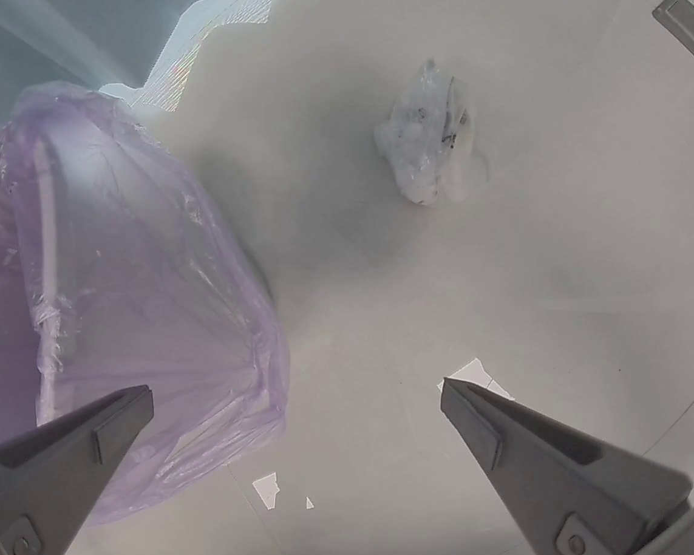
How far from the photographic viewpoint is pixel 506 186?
28.1cm

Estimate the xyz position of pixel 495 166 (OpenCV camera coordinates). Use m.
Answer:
(0.147, -0.103, 0.285)

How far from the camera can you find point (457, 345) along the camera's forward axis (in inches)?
11.04

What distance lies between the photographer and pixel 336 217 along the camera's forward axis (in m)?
0.316

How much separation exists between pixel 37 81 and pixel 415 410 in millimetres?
672

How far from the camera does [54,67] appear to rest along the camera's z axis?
293 millimetres

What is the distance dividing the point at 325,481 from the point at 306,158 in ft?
1.122

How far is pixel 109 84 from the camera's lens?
377 mm

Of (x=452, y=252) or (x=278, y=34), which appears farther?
(x=278, y=34)

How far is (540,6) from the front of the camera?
28.0cm

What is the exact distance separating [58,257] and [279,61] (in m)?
0.392

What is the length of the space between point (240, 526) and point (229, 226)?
0.358 meters

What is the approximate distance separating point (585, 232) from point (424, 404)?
0.713ft

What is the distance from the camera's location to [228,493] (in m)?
0.314

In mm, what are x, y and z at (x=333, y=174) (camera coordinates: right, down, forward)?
(-13, -108, 321)

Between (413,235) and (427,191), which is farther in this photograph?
(413,235)

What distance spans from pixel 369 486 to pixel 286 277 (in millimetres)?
227

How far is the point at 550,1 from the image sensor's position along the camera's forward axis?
27.7 cm

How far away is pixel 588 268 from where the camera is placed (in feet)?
0.849

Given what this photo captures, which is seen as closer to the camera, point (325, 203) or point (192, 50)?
point (325, 203)

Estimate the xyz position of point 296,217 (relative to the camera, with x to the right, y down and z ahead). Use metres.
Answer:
(-0.053, -0.064, 0.326)
